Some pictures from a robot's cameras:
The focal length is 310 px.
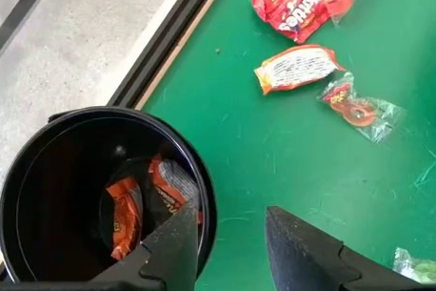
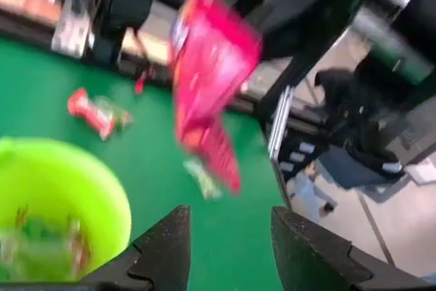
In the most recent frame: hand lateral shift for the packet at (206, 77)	Left by 1 cm
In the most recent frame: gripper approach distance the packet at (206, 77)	2 cm
